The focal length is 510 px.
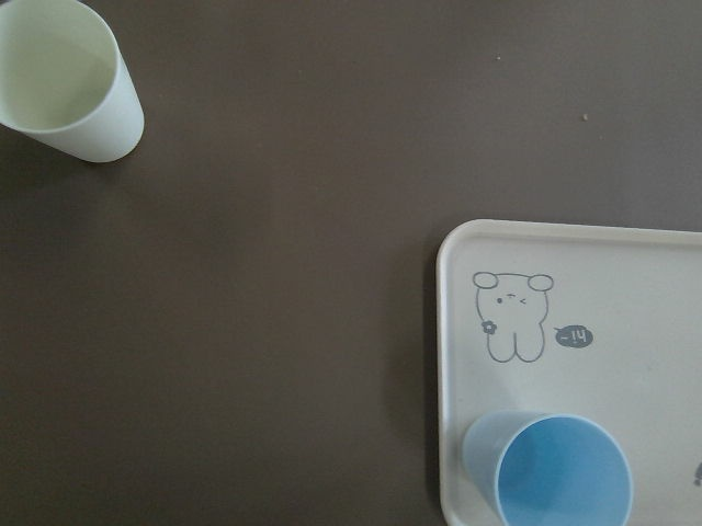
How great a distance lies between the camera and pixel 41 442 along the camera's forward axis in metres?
0.319

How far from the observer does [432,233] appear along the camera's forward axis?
0.367 m

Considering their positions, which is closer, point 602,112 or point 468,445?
point 468,445

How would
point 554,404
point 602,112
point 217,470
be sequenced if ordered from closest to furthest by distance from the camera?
point 217,470 → point 554,404 → point 602,112

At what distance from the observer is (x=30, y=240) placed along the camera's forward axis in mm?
334

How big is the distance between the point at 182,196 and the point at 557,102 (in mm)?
289

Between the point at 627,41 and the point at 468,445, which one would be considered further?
the point at 627,41

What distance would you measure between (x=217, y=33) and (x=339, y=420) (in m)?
0.287

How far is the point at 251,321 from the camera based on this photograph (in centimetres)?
34.4

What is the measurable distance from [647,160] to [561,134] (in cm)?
7.3

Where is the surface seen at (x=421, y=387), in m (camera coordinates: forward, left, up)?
(0.352, -0.048, -0.084)

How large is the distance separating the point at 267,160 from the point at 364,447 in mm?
209

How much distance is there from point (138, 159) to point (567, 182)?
31.1 centimetres

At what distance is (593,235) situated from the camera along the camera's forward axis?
37.7cm

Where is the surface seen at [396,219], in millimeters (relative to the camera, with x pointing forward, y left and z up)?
(365, -32, 33)

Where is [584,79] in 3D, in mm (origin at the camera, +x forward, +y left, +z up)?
(398, -182, 146)

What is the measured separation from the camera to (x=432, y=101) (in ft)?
1.248

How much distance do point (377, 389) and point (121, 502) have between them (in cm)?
17.8

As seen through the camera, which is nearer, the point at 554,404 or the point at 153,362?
the point at 153,362

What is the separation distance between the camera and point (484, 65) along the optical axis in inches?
15.32

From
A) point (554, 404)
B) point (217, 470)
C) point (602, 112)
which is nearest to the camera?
point (217, 470)

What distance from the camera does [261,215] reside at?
354mm

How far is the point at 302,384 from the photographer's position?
13.49 inches
